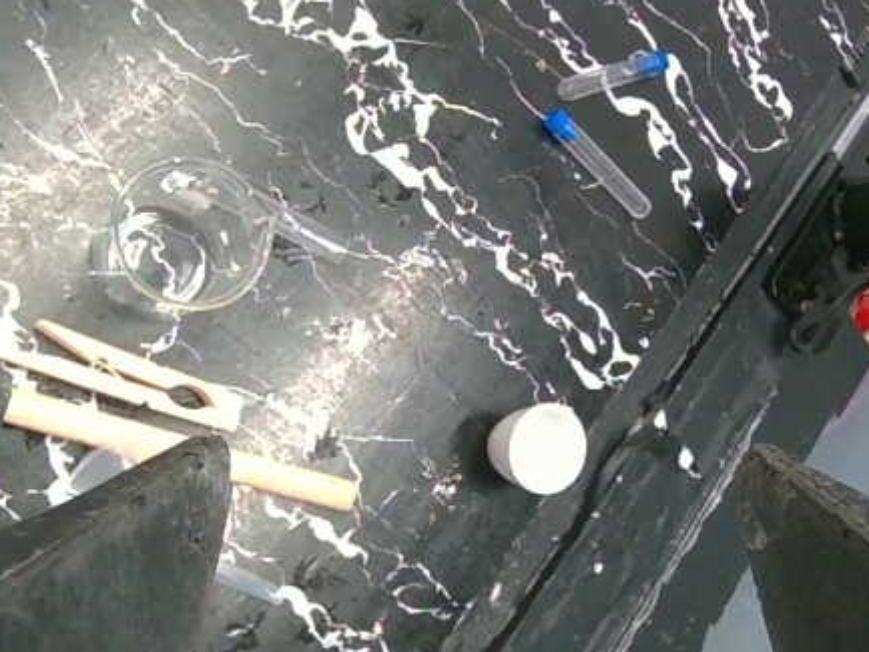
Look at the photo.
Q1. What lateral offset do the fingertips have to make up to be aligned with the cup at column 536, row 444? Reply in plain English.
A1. Best guess: 0.024 m right.

